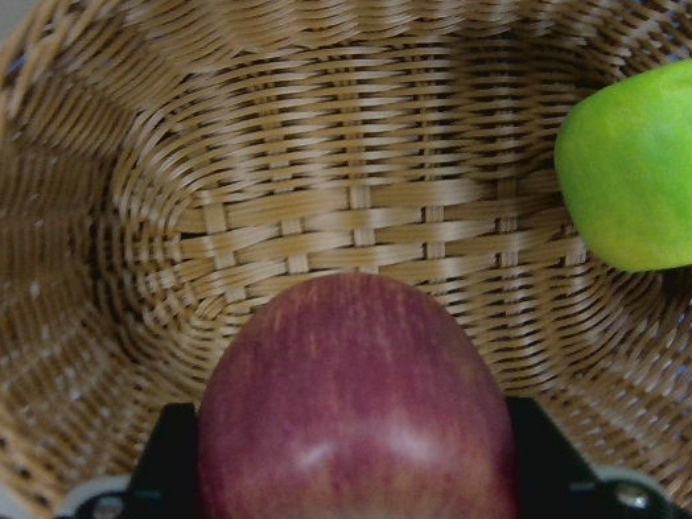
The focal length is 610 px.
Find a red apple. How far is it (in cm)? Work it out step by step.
Location: (353, 403)
Edges: (204, 396), (501, 396)
Size in the image = 501 − 204 = 297 px
Actual size ≈ 7.0 cm
Depth = focal length × actual size ÷ size in the image = 610 × 7.0 ÷ 297 = 14.4 cm
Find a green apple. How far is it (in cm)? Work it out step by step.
Location: (637, 149)
Edges: (637, 75), (637, 270)
Size in the image = 270 − 75 = 195 px
Actual size ≈ 7.4 cm
Depth = focal length × actual size ÷ size in the image = 610 × 7.4 ÷ 195 = 23.1 cm
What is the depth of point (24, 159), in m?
0.204
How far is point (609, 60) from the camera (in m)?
0.276
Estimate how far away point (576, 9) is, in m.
0.257
